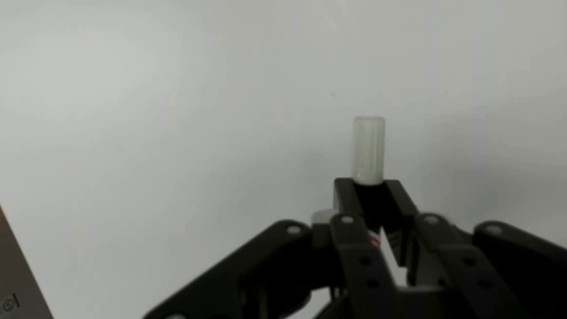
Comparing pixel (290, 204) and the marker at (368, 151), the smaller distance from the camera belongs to the marker at (368, 151).
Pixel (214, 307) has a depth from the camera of 88 mm.
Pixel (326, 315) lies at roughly 88 mm from the camera.
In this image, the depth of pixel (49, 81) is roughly 290 mm.
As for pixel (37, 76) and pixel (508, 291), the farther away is pixel (37, 76).
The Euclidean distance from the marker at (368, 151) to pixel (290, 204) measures 111 mm.
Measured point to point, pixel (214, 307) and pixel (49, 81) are 273 mm apart.
